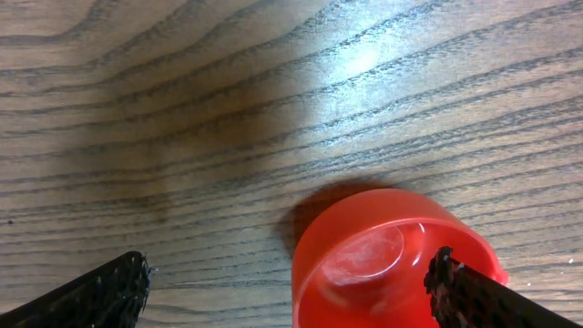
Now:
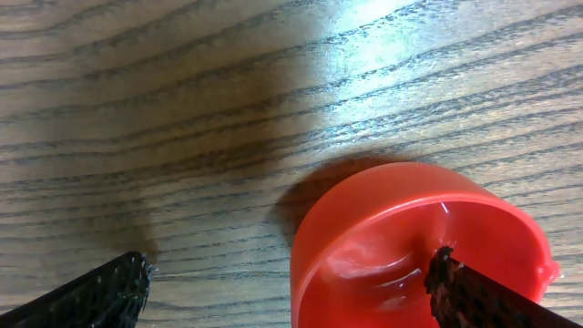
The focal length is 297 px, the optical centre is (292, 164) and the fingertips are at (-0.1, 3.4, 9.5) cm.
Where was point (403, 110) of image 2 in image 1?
[385, 144]
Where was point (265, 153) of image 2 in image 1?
[271, 180]
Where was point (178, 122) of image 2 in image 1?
[200, 155]
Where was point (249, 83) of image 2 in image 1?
[258, 124]
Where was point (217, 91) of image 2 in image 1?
[232, 131]
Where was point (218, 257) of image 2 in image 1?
[230, 267]
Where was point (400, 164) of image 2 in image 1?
[383, 190]
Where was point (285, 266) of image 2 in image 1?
[287, 275]
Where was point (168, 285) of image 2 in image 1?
[187, 292]
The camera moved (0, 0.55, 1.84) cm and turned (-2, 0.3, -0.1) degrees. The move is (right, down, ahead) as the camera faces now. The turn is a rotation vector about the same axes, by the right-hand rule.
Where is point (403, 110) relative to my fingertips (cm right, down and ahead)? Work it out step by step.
Same point in image 1: (385, 144)
Lens distortion: small
Without the rotation = (385, 144) rotated by (2, -0.3, 0.1) degrees = (384, 134)
Shift in y = 134 - 110 = 24 px
Pixels from centre = 134 - 164 = -30 px
Depth = (focal length · move down - pixels from centre · move ahead) / shift = (297 · 0.55 - (-30) · 1.84) / 24 = (163.35 - (-55.2)) / 24 = 218.55 / 24 = 9.1 cm
Right of the camera = (x - centre x) · depth / focal length = (403 - 292) · 9.1 / 297 = 3.4 cm
Down from the camera = (y - centre y) · depth / focal length = (110 - 164) · 9.1 / 297 = -1.7 cm
From the fingertips = (right, down, depth) - fingertips = (3.4, -1.7, 9.1) - (-0.1, 3.4, 9.5) = (3.5, -5.1, -0.4) cm
Between the fingers? no
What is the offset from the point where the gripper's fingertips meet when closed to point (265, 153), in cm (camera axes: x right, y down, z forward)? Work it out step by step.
Same point in image 1: (271, 180)
Lens distortion: small
Without the rotation = (271, 180) rotated by (2, -0.3, 0.1) degrees = (269, 170)
Shift in y = 170 - 153 = 17 px
Pixels from centre = 170 - 164 = 6 px
Depth = (focal length · move down - pixels from centre · move ahead) / shift = (297 · 0.55 - 6 · 1.84) / 17 = (163.35 - 11.04) / 17 = 152.31 / 17 = 9.0 cm
Right of the camera = (x - centre x) · depth / focal length = (265 - 292) · 9.0 / 297 = -0.8 cm
Down from the camera = (y - centre y) · depth / focal length = (153 - 164) · 9.0 / 297 = -0.3 cm
From the fingertips = (right, down, depth) - fingertips = (-0.8, -0.3, 9.0) - (-0.1, 3.4, 9.5) = (-0.7, -3.7, -0.5) cm
Between the fingers? no
